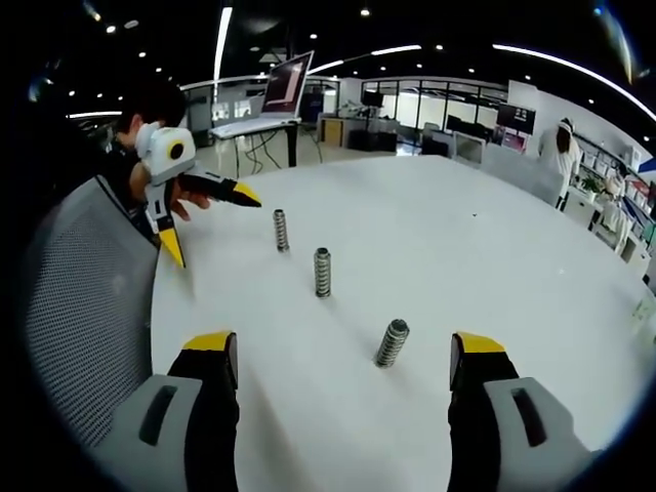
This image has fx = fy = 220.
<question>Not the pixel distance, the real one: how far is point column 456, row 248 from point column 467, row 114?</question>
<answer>About 526.8cm.</answer>
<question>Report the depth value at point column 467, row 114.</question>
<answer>About 365.9cm.</answer>
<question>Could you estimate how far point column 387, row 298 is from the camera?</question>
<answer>About 22.6cm.</answer>
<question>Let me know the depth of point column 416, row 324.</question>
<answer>About 19.5cm.</answer>
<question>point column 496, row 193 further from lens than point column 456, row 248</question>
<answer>Yes.</answer>
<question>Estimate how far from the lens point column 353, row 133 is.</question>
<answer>About 451.5cm.</answer>
